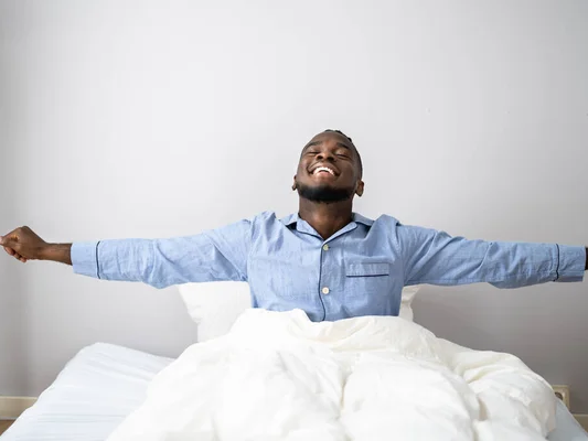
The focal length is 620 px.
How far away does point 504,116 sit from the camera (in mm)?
2173

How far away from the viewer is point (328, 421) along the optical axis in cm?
107

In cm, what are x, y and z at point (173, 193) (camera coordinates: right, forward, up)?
(-44, 229, 10)

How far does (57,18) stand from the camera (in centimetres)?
227

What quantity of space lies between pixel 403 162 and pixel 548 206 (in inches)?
21.3

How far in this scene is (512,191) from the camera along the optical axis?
7.23 feet

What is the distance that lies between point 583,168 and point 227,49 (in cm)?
133

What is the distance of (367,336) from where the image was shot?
1.45m

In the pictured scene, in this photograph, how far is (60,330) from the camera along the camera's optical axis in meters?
2.38

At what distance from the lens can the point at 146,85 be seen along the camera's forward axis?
227cm

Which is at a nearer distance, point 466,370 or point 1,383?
point 466,370

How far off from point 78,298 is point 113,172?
1.64 feet

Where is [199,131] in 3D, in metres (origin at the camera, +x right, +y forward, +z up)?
(-0.34, 2.27, 0.32)

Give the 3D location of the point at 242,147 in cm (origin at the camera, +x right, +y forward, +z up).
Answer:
(-19, 226, 27)

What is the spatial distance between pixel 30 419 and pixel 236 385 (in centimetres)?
78

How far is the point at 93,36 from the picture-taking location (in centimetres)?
227

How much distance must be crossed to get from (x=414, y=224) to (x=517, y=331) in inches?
21.7

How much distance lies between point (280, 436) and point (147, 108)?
1539mm

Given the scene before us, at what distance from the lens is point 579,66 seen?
214cm

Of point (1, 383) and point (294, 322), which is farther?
point (1, 383)

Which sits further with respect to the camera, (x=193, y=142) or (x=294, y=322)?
(x=193, y=142)
